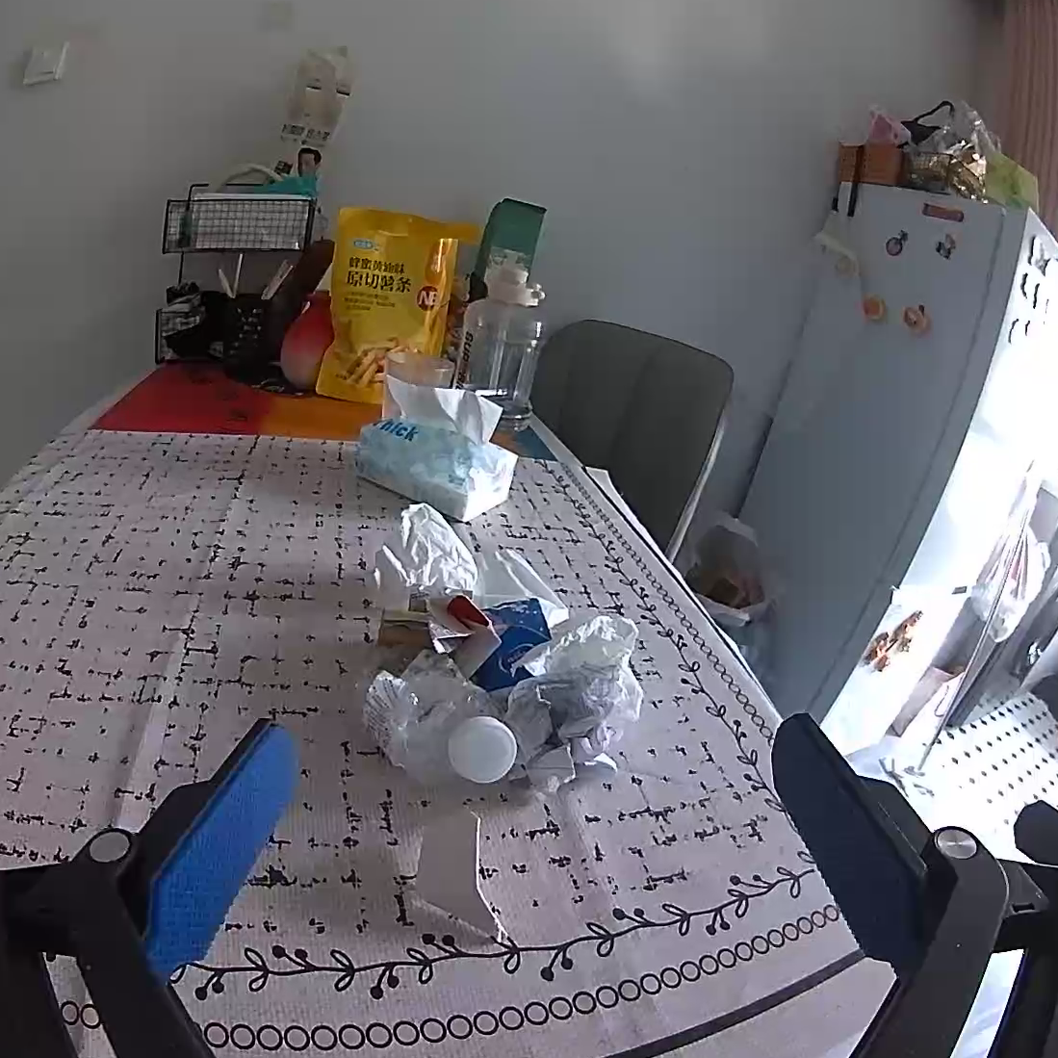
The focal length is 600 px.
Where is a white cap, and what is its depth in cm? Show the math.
Location: (480, 749)
Opposite edges: (452, 734), (512, 765)
Size in pixels = √((512 - 452)² + (765 - 734)²) = 68 px
Actual size ≈ 3.3 cm
Depth = focal length × actual size / size in pixels = 600 × 3.3 / 68 = 29.1 cm
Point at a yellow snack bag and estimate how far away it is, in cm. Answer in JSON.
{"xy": [395, 263], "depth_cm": 75.9}
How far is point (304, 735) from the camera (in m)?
0.300
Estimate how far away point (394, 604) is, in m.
0.426
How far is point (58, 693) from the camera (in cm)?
26.2
